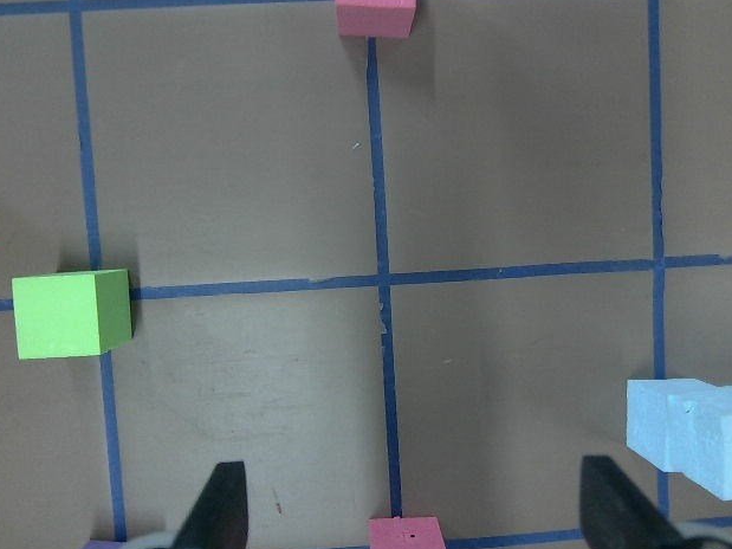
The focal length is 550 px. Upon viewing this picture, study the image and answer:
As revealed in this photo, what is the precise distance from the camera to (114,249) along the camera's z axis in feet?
1.513

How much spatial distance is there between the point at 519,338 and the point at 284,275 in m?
0.211

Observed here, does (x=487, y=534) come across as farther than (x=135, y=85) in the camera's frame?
Yes

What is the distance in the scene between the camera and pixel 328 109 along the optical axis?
46.0 cm

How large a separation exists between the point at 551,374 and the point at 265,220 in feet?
0.924

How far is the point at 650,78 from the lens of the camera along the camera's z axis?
467 mm

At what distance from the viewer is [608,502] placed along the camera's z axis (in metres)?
0.128

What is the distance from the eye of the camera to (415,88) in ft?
1.513

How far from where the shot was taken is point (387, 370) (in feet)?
1.559

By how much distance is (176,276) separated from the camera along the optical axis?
0.464 m

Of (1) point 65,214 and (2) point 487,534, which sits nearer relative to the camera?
(1) point 65,214

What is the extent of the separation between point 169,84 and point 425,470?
39.4cm

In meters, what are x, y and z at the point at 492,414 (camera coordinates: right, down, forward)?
(0.111, 0.123, 0.481)

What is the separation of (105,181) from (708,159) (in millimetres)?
514

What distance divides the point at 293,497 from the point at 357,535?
6.6 centimetres

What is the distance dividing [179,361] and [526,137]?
352 millimetres

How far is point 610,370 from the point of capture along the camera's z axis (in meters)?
0.482

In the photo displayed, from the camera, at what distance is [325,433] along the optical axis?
1.565ft

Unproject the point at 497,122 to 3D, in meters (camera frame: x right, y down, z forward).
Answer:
(0.111, -0.129, 0.465)

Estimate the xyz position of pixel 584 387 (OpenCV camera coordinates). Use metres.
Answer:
(0.192, 0.099, 0.482)
